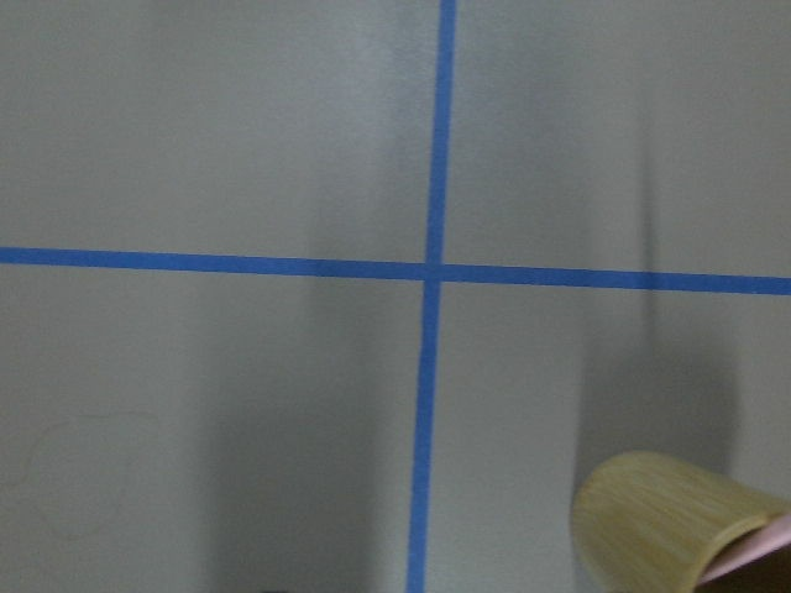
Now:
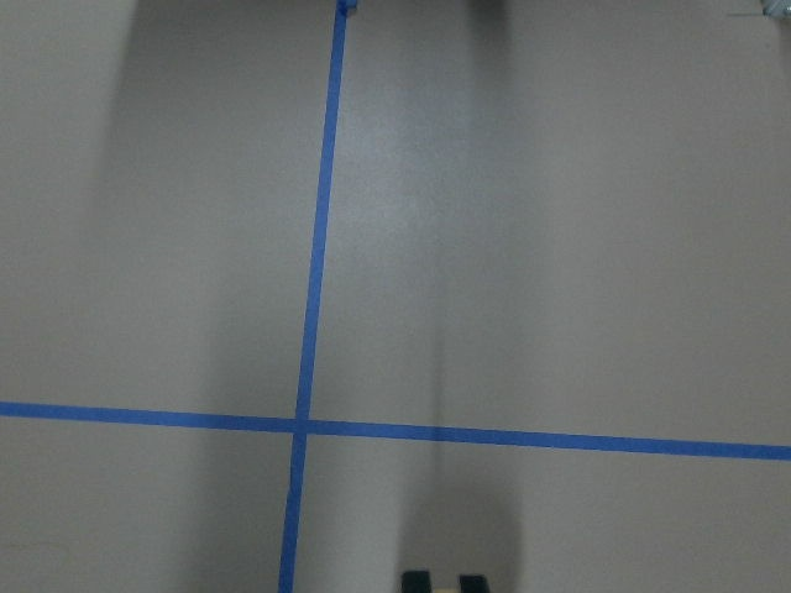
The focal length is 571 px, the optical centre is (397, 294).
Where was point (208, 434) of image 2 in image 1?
[317, 282]
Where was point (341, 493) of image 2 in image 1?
[488, 351]
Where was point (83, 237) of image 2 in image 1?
[140, 44]
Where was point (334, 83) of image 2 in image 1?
out of view
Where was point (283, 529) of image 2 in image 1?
[417, 394]
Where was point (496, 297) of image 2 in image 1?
[680, 103]
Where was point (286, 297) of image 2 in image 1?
[404, 111]
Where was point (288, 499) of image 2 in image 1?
[421, 359]
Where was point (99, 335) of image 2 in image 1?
[172, 165]
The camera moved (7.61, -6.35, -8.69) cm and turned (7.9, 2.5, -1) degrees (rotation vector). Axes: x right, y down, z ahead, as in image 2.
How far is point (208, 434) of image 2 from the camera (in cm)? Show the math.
In image 1: (317, 282)
Lens distortion: small
Corrected for the turn = (317, 282) rotated by (-7.9, -2.5, 1) degrees = (290, 360)
Shift in x = 290 − 208 = 82 px
Pixels from centre = 290 − 397 = -107 px
Depth = (focal length × move right − pixels from centre × move ahead) ÷ shift = (571 × 7.61 − (-107) × (-8.69)) ÷ 82 = (4345.31 − 929.83) ÷ 82 = 3415.48 ÷ 82 = 41.7 cm
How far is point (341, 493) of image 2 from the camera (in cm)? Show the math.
In image 1: (488, 351)
Lens distortion: small
Corrected for the turn = (488, 351) rotated by (-7.9, -2.5, 1) degrees = (463, 433)
Shift in x = 463 − 341 = 122 px
Pixels from centre = 463 − 397 = 66 px
Depth = (focal length × move right − pixels from centre × move ahead) ÷ shift = (571 × 7.61 − 66 × (-8.69)) ÷ 122 = (4345.31 − (-573.54)) ÷ 122 = 4918.85 ÷ 122 = 40.3 cm
